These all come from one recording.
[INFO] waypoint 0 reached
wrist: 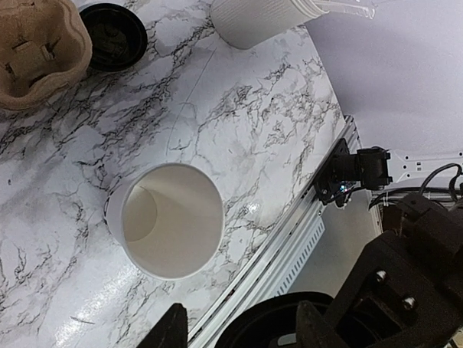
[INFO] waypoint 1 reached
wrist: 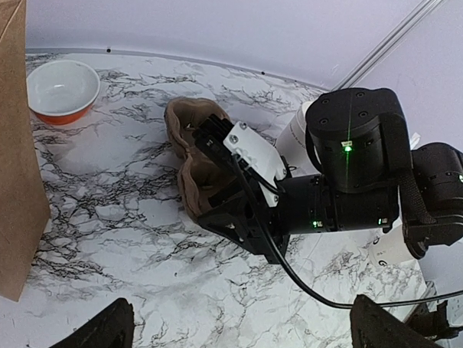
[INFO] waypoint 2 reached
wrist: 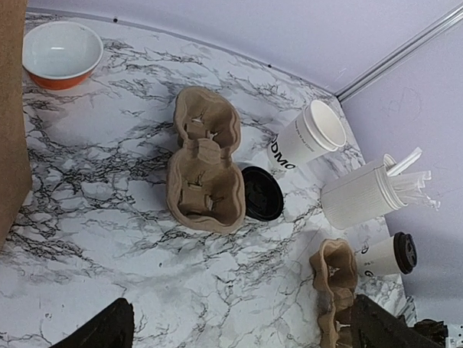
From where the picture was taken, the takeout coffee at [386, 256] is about 0.421 m away.
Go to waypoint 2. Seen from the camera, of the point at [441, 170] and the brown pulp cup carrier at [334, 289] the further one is the point at [441, 170].
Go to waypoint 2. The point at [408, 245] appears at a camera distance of 0.420 m.
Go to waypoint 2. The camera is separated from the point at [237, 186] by 0.342 m.
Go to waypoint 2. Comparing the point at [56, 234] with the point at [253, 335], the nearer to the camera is the point at [56, 234].
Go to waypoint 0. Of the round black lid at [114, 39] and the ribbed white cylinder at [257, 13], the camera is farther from the ribbed white cylinder.
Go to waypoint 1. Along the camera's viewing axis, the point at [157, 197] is 0.349 m out.
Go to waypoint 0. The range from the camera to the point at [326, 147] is 0.559 m.
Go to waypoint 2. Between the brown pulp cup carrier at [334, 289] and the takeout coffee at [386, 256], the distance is 0.141 m.
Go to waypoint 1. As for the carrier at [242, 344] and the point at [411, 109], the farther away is the point at [411, 109].
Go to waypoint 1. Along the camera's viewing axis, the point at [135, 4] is 0.403 m out.
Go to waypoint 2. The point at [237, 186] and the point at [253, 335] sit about 0.206 m from each other.
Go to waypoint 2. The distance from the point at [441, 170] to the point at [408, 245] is 0.331 m.
